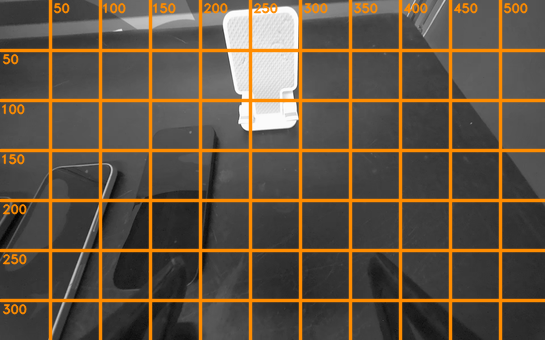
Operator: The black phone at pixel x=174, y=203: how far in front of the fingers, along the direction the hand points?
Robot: ~0.083 m.
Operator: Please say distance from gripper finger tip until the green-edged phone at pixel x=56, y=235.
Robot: ~0.211 m.
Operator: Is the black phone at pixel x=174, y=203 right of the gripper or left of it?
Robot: Left.
